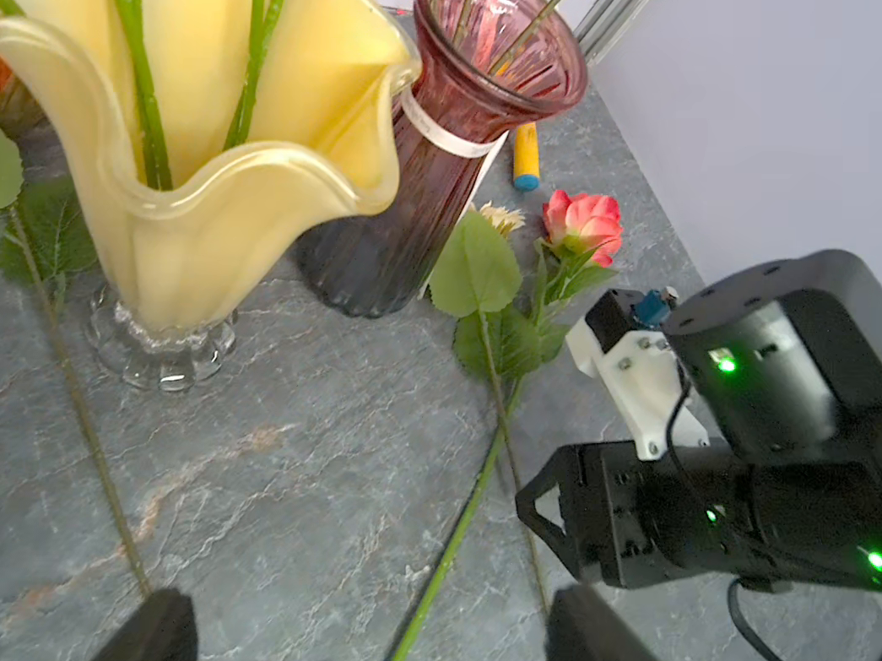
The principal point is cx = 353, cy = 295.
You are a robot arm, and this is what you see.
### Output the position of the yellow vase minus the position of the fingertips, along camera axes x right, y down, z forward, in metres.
(-0.013, -0.145, 0.138)

